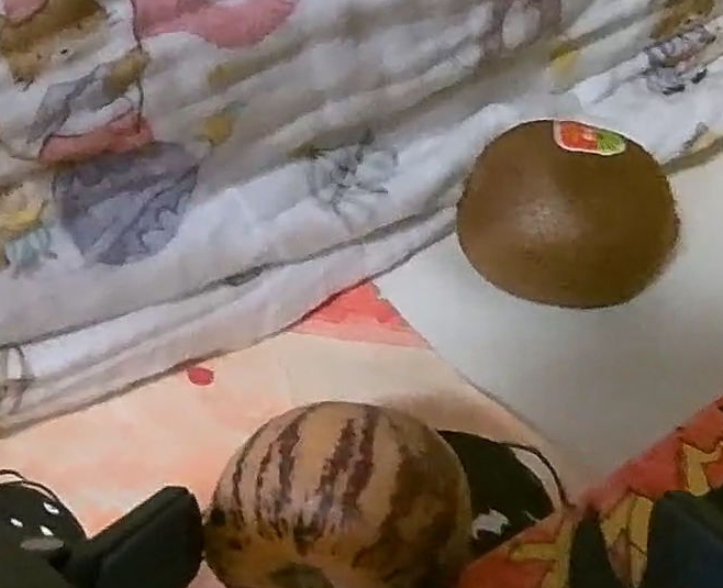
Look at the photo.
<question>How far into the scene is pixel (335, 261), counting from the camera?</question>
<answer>The camera is 24.0 cm from pixel (335, 261).</answer>
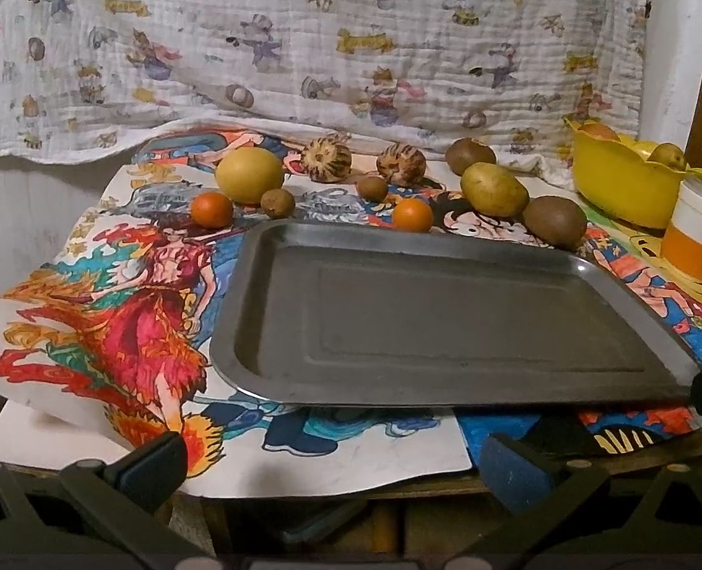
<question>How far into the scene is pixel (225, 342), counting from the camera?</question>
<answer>The camera is 21.2 cm from pixel (225, 342).</answer>
